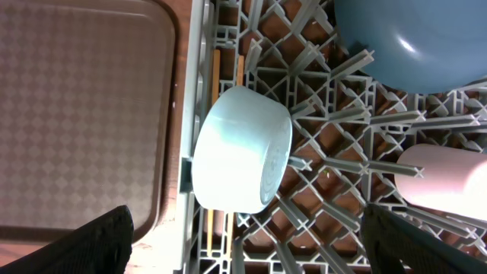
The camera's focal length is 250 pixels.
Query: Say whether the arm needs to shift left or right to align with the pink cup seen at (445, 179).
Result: right
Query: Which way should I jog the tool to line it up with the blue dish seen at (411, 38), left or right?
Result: right
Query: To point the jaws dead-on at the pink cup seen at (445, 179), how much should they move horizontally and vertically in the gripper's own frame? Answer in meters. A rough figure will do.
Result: 0.19 meters right / 0.06 meters down
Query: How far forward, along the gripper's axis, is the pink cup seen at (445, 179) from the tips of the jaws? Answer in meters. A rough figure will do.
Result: 0.12 meters
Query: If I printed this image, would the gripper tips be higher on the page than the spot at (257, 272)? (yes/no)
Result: yes
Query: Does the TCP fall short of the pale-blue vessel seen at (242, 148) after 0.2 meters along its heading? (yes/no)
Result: no
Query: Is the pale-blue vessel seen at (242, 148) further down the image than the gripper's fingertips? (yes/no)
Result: no
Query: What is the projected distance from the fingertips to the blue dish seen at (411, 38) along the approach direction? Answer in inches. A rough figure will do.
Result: 7 inches
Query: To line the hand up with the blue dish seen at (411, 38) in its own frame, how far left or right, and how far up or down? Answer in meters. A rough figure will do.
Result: 0.15 meters right / 0.06 meters up
